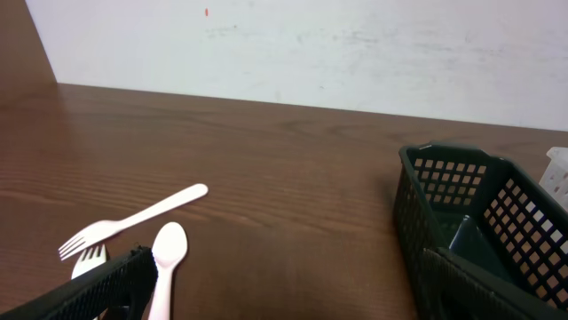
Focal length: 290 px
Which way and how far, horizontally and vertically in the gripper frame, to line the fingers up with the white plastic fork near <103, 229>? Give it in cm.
19.3 to the left and 12.7 down
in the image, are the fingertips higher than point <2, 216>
no
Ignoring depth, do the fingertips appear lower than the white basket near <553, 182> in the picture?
yes
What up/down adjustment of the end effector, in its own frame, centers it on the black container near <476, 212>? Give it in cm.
13.8 down
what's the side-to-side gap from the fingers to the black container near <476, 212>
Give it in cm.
23.2 to the right
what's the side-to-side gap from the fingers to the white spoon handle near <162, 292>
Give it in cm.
10.9 to the left
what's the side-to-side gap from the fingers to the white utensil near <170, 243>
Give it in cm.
11.8 to the left
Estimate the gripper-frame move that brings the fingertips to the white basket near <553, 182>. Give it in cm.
32.1 to the right, 10.2 down and 22.6 forward
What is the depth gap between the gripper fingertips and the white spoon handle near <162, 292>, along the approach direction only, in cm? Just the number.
10.6
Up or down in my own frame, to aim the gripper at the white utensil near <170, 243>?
down
